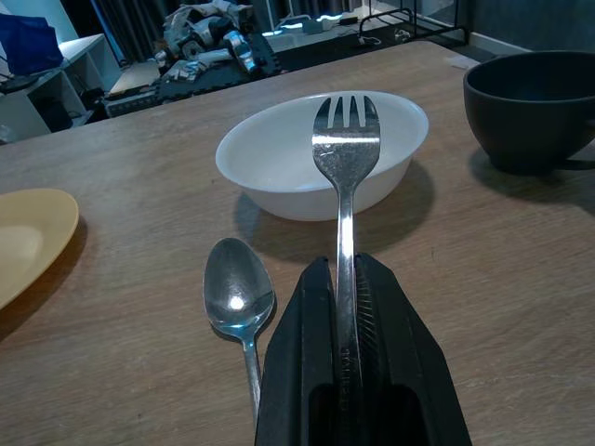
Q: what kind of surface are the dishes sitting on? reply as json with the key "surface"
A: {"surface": "wood-look tabletop"}
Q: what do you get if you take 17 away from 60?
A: 60 minus 17 is 43.
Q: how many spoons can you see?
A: there's one spoon.
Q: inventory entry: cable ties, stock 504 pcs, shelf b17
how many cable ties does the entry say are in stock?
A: the entry lists 504 pcs of cable ties in stock.
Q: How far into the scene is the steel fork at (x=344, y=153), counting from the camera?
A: 0.135 meters
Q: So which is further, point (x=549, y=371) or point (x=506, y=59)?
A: Point (x=506, y=59)
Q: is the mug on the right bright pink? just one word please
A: no
